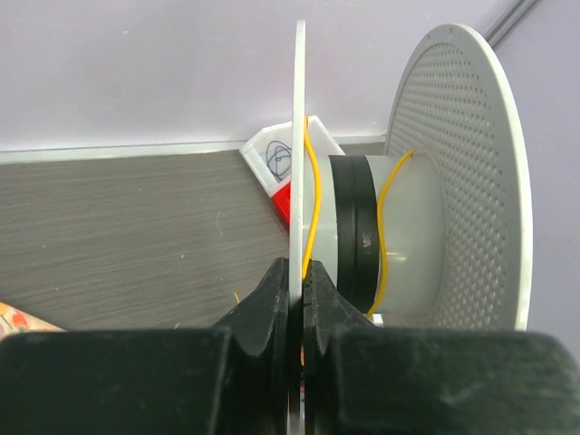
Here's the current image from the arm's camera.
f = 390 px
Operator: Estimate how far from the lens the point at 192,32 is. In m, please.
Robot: Approx. 0.587 m
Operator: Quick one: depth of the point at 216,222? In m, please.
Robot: Approx. 0.720 m
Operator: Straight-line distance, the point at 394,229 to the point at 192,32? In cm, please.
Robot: Approx. 54.1 cm
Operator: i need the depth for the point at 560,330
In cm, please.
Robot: Approx. 77.0 cm
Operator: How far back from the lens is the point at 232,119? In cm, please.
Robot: Approx. 78.7 cm
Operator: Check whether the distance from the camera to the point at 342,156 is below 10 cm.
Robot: No
